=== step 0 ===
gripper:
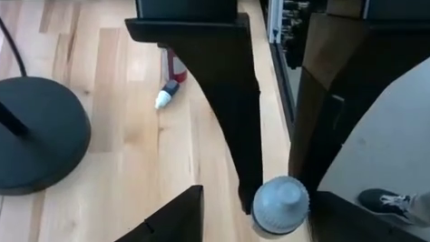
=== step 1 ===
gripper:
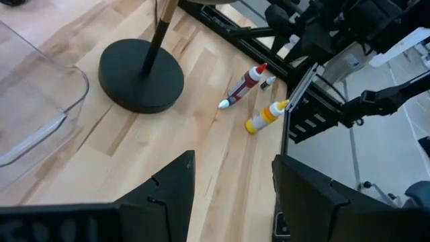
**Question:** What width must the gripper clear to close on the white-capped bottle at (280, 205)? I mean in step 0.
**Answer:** ~17 mm

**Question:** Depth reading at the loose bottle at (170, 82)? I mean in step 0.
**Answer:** ~419 mm

